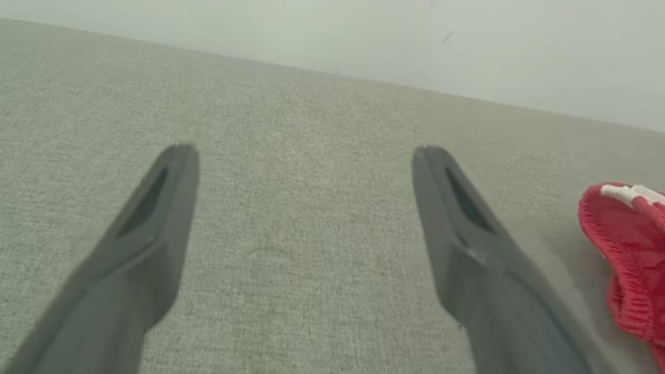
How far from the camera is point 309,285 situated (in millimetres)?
252

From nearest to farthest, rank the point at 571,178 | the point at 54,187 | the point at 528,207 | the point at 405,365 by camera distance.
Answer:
the point at 405,365, the point at 54,187, the point at 528,207, the point at 571,178

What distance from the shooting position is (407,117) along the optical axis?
0.417m

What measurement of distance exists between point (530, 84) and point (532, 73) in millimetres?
15

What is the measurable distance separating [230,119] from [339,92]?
11.3 cm

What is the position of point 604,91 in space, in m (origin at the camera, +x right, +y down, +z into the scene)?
(0.357, -0.128, 0.726)

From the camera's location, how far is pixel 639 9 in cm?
66.6

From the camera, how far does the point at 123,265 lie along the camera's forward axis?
0.253 feet

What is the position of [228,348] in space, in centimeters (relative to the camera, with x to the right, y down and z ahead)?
(-4.2, 6.4, 21.8)

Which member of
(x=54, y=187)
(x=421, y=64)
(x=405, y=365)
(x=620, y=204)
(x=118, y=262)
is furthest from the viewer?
(x=421, y=64)

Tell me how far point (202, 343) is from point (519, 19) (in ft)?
1.924

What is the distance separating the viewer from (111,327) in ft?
0.229

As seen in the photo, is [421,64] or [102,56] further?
[421,64]

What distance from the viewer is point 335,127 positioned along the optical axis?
0.375m

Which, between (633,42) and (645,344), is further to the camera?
(633,42)

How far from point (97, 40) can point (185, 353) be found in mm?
318

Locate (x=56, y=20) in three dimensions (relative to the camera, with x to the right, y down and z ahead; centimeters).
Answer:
(-32.4, -19.7, 59.4)

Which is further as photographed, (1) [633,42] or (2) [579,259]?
(1) [633,42]

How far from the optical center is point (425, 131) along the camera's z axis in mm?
402

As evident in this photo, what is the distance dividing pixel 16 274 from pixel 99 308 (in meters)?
0.183

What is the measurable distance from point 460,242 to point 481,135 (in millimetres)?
351

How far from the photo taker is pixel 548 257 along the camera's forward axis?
30.9 cm

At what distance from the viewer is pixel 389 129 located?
1.284 feet
